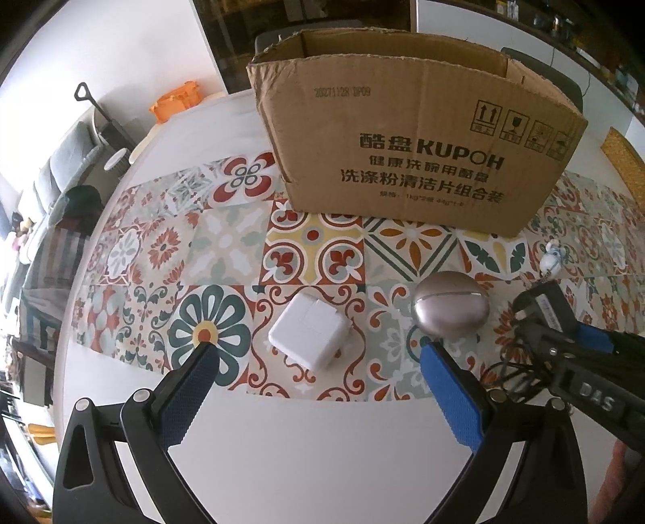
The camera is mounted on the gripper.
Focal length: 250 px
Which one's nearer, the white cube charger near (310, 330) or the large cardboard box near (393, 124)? The large cardboard box.
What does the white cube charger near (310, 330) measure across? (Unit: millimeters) 45 millimeters.
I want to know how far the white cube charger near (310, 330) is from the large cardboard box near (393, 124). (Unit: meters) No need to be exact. 0.14 meters.
